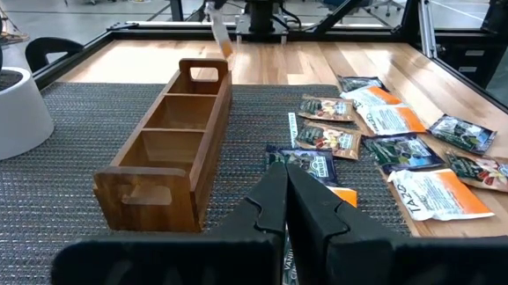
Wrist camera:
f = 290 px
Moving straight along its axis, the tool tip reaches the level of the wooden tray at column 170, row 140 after 173 millimetres.
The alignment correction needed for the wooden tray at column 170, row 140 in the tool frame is 106 millimetres left and 54 millimetres down.
